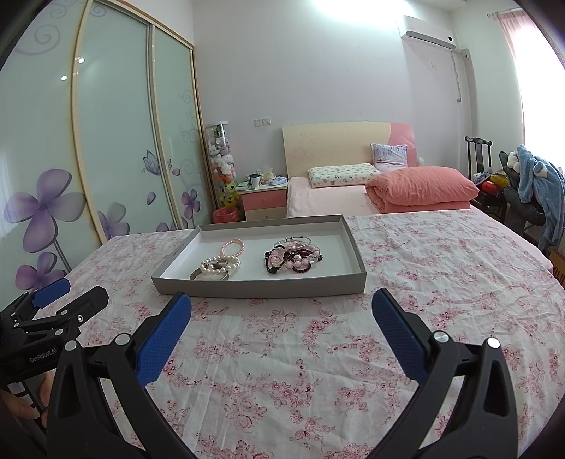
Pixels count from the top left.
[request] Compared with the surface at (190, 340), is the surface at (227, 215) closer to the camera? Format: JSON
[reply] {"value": false}
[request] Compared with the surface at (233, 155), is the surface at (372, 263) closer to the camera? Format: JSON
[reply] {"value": true}
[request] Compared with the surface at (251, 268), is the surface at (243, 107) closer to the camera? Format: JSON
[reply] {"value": false}
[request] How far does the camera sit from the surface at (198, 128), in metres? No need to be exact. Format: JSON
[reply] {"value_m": 2.1}
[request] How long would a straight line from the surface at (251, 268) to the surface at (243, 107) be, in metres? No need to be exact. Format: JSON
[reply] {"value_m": 2.2}
